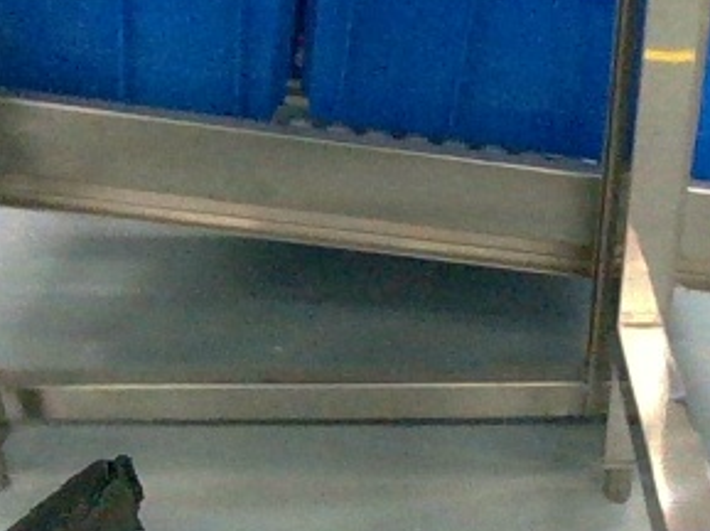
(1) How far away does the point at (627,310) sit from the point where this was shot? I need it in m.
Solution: 0.761 m
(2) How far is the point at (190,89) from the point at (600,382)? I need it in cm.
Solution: 45.0 cm
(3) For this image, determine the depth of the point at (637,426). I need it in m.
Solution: 0.680 m
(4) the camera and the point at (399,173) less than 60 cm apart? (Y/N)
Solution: N
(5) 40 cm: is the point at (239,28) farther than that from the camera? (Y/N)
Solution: Y
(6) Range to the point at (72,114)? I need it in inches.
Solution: 33.4 in
